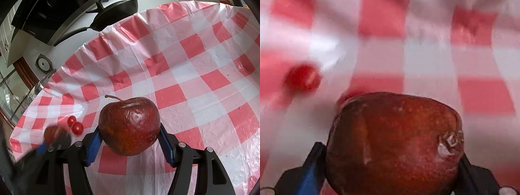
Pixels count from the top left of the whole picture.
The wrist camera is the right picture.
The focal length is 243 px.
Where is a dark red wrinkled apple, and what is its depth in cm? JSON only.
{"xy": [395, 150], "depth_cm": 8.7}
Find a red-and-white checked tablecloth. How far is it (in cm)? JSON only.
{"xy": [429, 32], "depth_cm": 29.7}
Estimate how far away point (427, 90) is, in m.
0.247
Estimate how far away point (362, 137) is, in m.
0.090
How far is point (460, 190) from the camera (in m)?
0.090
